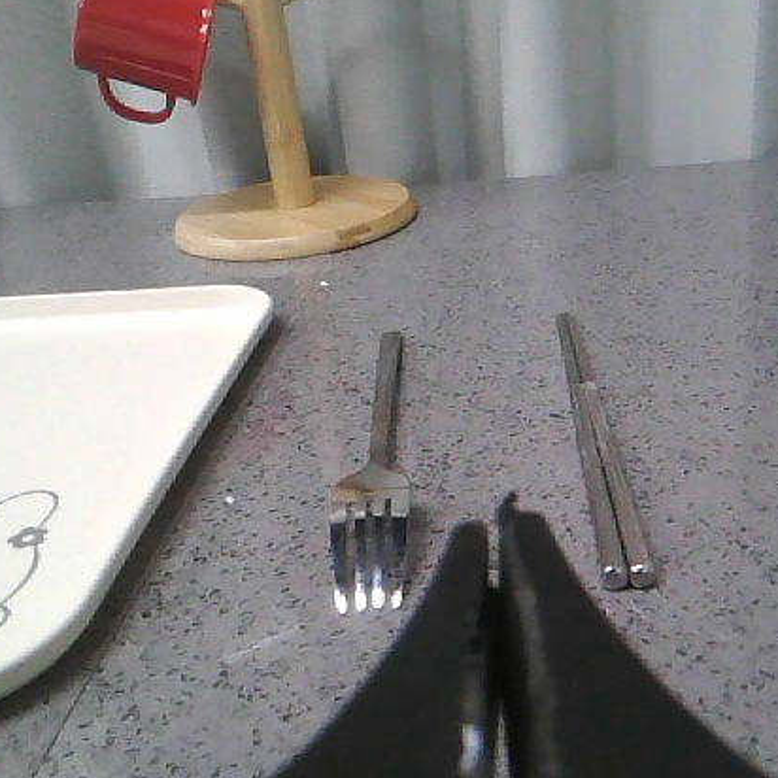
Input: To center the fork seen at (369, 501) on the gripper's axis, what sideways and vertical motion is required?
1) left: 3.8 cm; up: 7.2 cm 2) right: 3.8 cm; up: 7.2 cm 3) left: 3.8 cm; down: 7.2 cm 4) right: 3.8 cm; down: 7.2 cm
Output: 3
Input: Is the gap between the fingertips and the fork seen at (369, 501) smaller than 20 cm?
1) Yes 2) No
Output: 1
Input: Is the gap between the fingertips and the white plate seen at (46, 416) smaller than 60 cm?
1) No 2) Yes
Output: 2
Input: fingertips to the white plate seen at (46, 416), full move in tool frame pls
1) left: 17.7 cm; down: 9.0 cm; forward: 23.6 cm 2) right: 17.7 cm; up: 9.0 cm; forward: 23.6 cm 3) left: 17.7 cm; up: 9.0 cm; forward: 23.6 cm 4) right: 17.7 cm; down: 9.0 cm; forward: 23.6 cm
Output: 1
